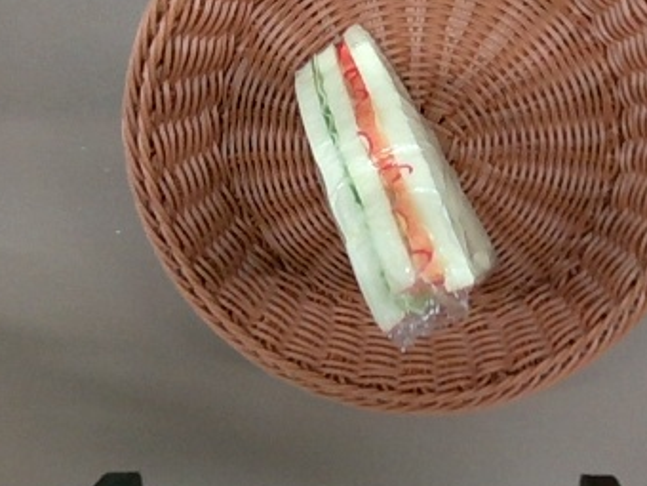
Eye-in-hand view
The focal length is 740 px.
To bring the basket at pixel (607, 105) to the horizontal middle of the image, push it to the left.
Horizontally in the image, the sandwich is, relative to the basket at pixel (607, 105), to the left.
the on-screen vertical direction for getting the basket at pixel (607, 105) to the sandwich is down
